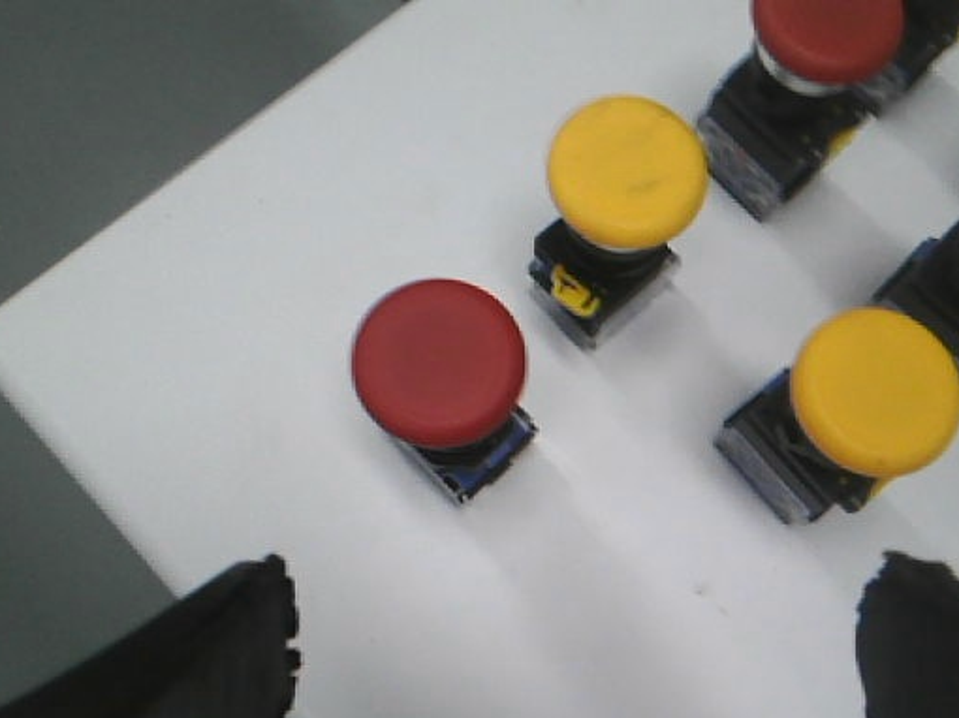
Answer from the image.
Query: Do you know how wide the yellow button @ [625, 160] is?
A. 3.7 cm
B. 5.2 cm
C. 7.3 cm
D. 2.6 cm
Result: A
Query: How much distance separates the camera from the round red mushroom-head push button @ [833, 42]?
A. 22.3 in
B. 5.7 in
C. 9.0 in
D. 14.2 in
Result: C
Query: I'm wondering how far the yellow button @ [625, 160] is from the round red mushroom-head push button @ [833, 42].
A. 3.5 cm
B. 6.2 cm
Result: B
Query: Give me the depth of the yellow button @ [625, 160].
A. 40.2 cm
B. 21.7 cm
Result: B
